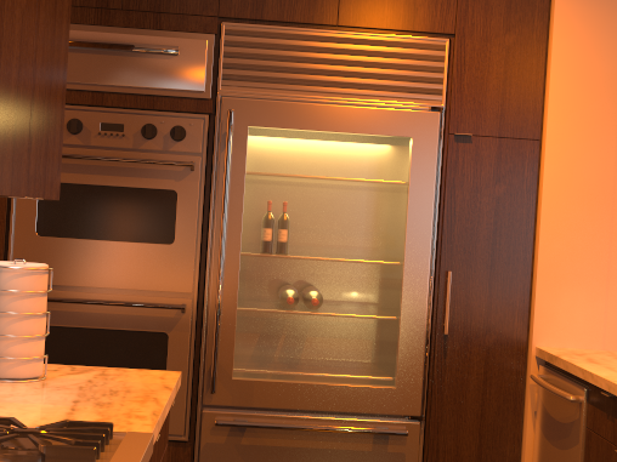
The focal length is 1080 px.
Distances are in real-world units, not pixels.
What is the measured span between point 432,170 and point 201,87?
981 mm

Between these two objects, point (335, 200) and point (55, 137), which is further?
point (335, 200)

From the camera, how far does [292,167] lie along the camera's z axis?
4308 mm

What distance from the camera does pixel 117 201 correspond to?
14.0ft

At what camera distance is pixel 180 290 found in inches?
168

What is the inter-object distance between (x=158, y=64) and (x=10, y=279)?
1.77 meters

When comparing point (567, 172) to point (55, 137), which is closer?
point (55, 137)

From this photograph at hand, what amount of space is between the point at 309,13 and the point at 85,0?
88cm

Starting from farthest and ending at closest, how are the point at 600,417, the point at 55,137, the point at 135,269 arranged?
the point at 135,269
the point at 600,417
the point at 55,137

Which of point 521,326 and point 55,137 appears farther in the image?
point 521,326

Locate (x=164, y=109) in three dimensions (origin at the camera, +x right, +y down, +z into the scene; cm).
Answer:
(-57, -48, 428)

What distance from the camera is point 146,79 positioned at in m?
4.26

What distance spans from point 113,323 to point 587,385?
72.0 inches

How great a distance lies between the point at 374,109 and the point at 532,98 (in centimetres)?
65

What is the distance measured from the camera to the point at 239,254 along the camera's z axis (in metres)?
4.28

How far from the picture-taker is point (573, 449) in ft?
12.4

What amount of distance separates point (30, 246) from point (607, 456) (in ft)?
7.56

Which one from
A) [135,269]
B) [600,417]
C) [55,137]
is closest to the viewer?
[55,137]

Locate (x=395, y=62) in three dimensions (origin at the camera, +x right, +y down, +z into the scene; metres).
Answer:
(0.35, -0.68, 4.32)

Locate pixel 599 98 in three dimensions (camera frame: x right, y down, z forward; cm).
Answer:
(117, -53, 432)

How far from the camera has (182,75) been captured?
4267 mm

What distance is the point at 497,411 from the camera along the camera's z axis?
4361 millimetres

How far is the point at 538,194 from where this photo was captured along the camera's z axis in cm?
438
